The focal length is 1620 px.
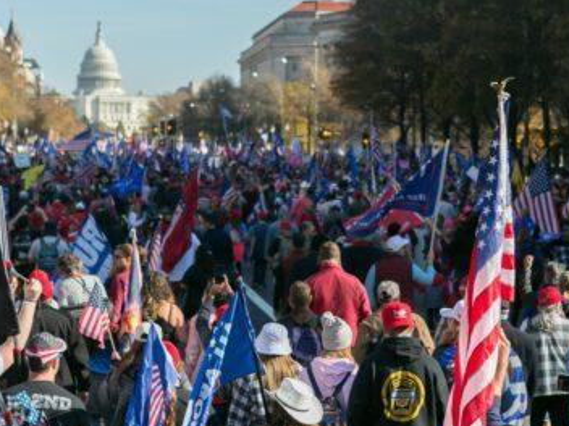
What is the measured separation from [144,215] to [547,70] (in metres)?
19.6

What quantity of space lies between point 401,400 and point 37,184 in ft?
101

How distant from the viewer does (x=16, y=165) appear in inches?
2017

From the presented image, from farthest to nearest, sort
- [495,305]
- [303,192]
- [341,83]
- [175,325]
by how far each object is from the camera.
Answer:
[341,83], [303,192], [175,325], [495,305]

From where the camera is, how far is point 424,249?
67.7 ft

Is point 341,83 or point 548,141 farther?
point 341,83

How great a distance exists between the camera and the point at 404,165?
48.7 meters

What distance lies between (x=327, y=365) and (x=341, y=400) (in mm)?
207

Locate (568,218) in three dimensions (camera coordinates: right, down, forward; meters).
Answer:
(4.32, 0.09, 24.64)

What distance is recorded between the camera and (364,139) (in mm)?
62209

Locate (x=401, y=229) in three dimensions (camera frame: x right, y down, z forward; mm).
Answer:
(1356, 197, 18778)

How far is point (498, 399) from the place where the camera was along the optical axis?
886cm

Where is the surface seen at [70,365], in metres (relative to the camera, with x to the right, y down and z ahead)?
(-1.46, 1.04, 11.13)

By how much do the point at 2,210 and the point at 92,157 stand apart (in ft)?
147

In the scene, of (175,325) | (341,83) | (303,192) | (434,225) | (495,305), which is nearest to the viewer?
(495,305)

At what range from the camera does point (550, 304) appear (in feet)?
33.9

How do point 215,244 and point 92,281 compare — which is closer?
point 92,281

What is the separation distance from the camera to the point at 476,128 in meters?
55.4

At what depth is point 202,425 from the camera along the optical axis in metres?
7.01

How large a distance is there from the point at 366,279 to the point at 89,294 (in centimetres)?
368

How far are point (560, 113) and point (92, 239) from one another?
142 ft

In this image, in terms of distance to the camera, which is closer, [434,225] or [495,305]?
[495,305]

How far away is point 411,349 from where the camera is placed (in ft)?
27.9
